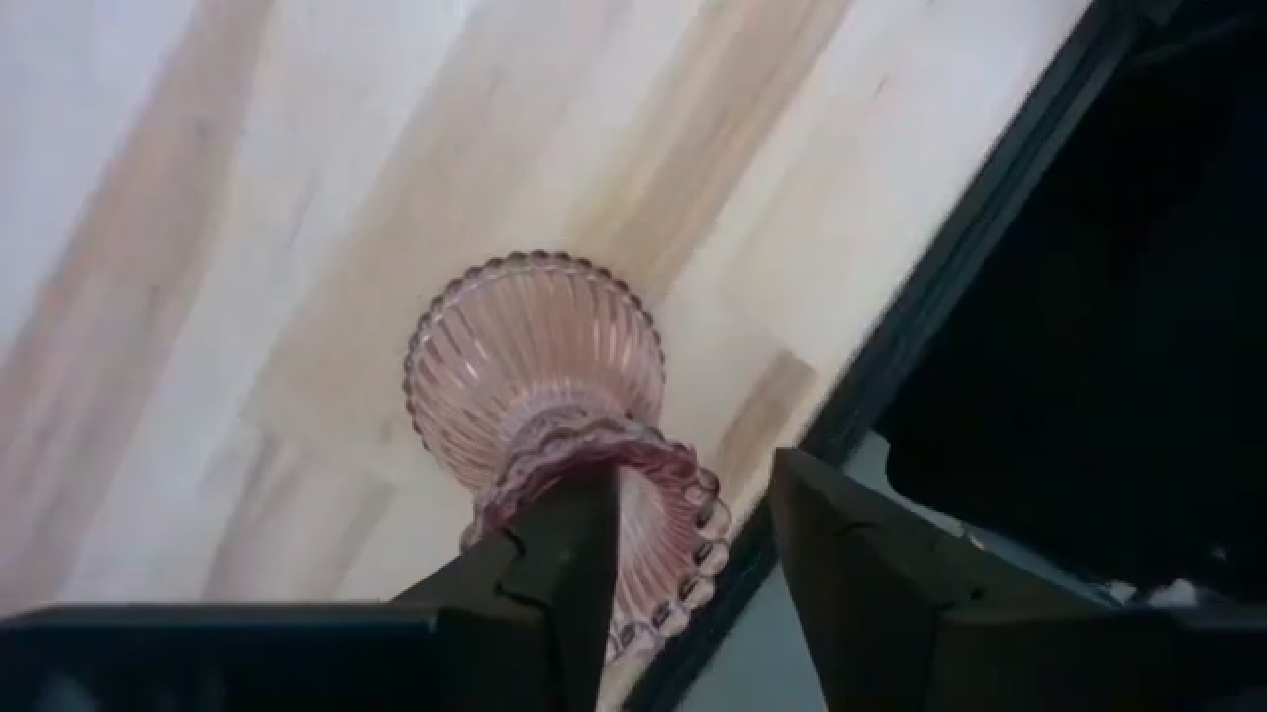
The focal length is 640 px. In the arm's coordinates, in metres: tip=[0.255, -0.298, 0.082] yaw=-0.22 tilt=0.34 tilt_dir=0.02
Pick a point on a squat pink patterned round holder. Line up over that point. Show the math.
Squat pink patterned round holder: at (535, 362)
Where the gripper would land: (557, 334)
Gap right in the picture: about -0.018 m
Gap up in the picture: about 0.007 m (measured in the arm's xy plane; from this camera angle, the point appears below the landing spot)
Picture right, in the arm's axes = (cos(yaw), sin(yaw)) = (cos(-0.22), sin(-0.22)) = (0.976, -0.218)
Picture up, in the arm's axes = (-sin(yaw), cos(yaw)) = (0.218, 0.976)
Move = gap right * picture right + gap up * picture up = -0.018 * (0.976, -0.218) + 0.007 * (0.218, 0.976) = (-0.016, 0.011) m
Target = tip + move = (0.255, -0.298) + (-0.016, 0.011) = (0.239, -0.287) m
Distance to move = sqrt((-0.016)^2 + 0.011^2) = 0.019 m
Lined up before the move (within 0.02 m)? 0.019 < 0.02, so yes
